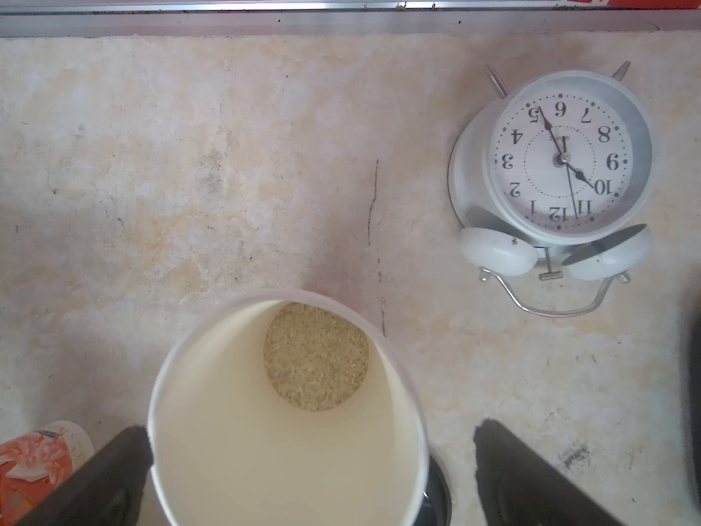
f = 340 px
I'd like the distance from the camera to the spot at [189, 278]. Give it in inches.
10.7 inches
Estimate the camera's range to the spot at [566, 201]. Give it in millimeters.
237 millimeters
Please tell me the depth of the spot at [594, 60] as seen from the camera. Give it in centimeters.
28.7 centimeters
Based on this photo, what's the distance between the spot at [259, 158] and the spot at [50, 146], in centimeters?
19.5 centimeters
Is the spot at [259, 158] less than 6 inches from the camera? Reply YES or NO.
NO
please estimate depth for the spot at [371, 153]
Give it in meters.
0.280 meters
